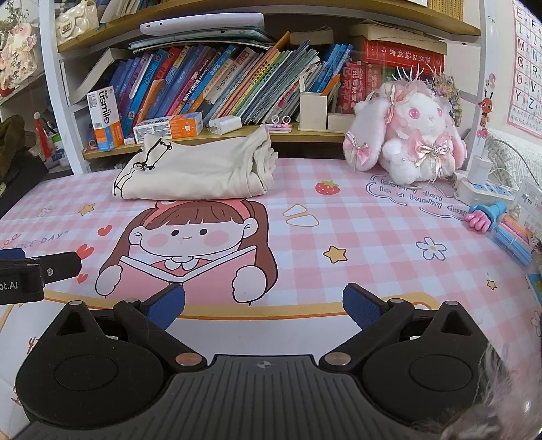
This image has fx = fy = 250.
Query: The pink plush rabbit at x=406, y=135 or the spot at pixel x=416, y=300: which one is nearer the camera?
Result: The closer one is the spot at pixel x=416, y=300.
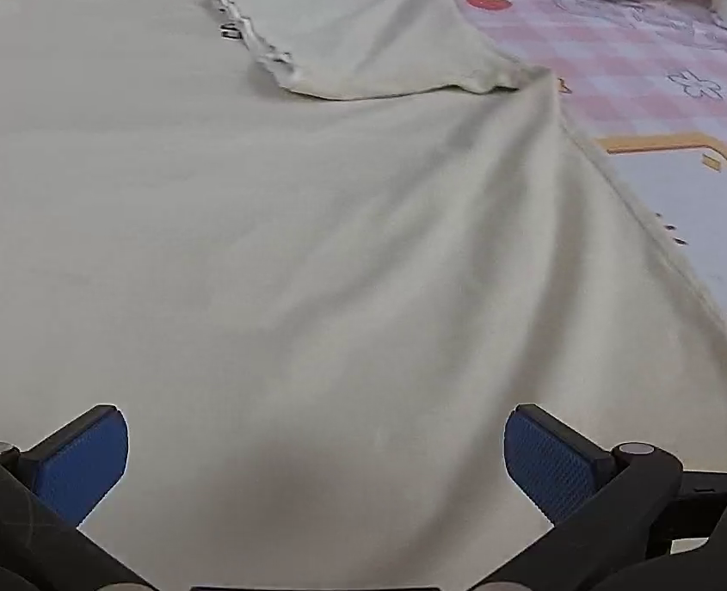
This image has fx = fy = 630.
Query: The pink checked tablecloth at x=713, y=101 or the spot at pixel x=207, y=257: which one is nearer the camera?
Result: The closer one is the spot at pixel x=207, y=257.
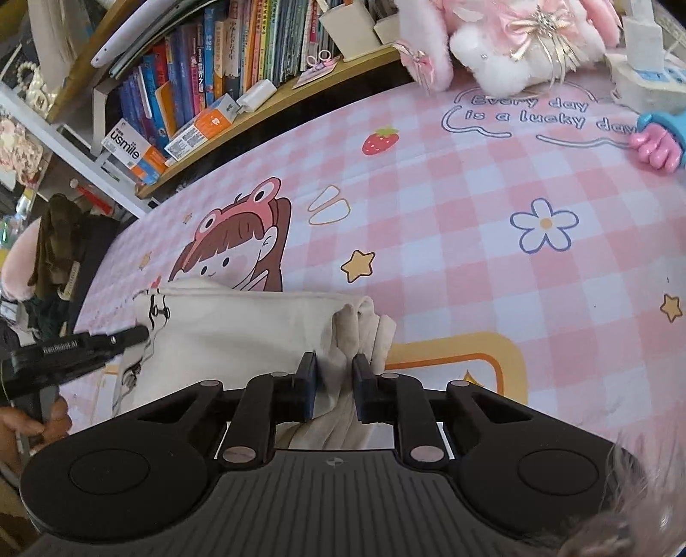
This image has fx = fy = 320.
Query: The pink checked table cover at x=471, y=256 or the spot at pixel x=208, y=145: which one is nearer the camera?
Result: The closer one is the pink checked table cover at x=471, y=256.
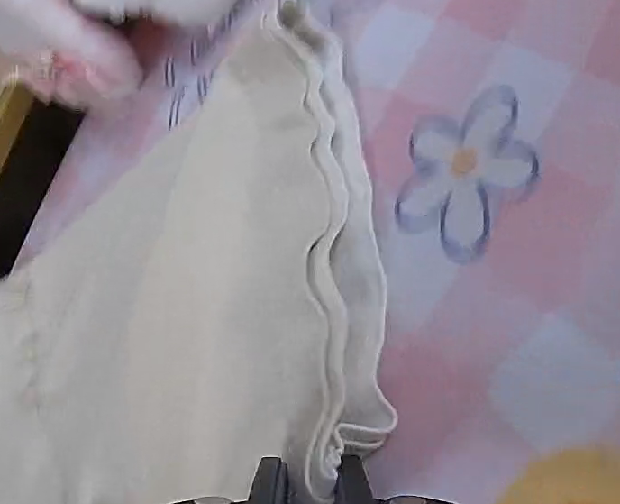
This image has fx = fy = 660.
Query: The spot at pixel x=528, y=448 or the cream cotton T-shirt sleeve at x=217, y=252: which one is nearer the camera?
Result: The closer one is the spot at pixel x=528, y=448.
